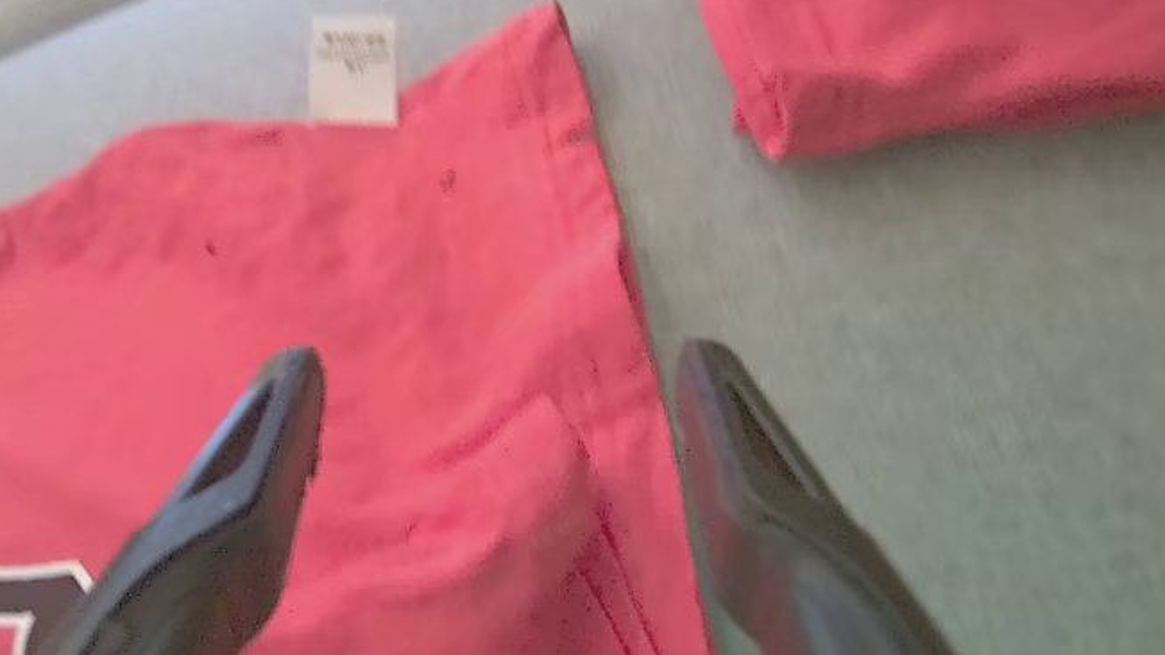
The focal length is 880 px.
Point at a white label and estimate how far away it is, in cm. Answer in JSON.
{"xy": [353, 40], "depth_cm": 26.5}
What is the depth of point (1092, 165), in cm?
18.4
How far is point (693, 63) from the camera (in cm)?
24.2
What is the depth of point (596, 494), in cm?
16.2
